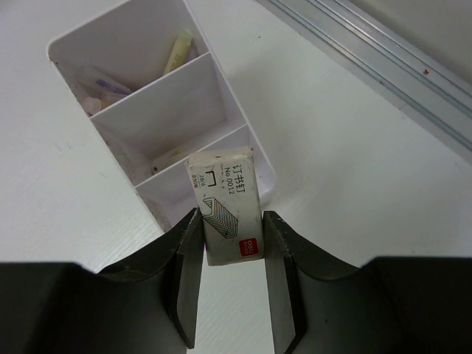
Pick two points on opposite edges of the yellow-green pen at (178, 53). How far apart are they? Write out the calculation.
Real size ≈ 1.4 cm
Edges: (171, 50), (187, 57)
Size in pixels = √((187 - 171)² + (57 - 50)²) = 17 px
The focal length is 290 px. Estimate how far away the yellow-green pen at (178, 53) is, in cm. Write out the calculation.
Depth = focal length × real size / size in pixels = 290 × 1.4 / 17 = 23.9 cm
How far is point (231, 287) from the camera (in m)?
0.268
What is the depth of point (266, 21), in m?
0.326
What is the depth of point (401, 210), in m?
0.271
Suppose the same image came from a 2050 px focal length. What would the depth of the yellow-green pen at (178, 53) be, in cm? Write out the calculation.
Depth = focal length × real size / size in pixels = 2050 × 1.4 / 17 = 168.8 cm
